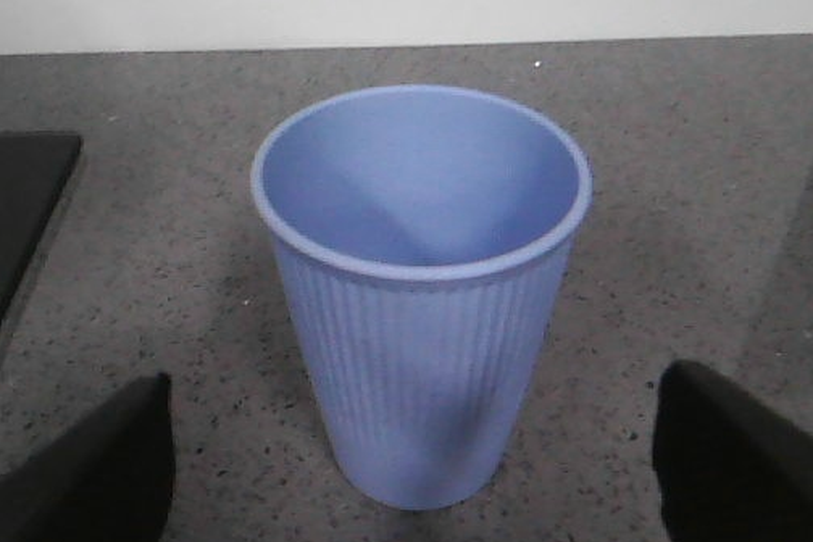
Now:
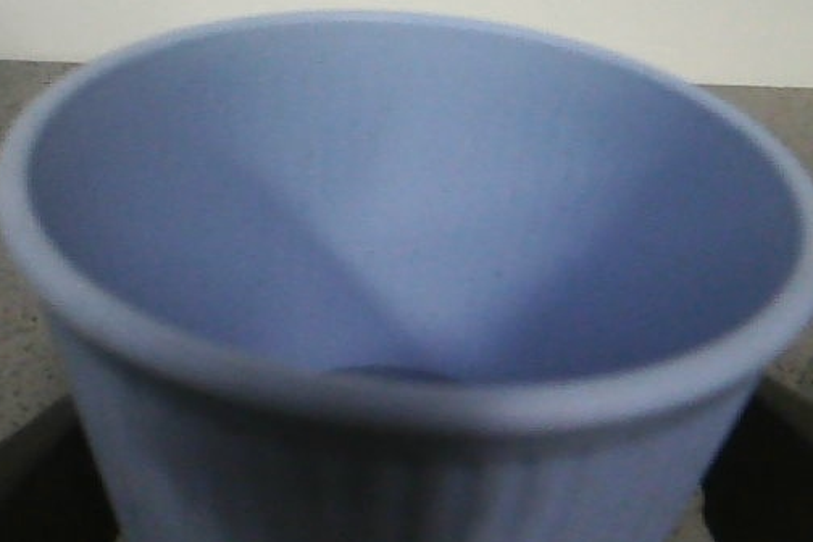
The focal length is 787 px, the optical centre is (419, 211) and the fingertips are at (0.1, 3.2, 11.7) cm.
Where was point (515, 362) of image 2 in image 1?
[466, 254]
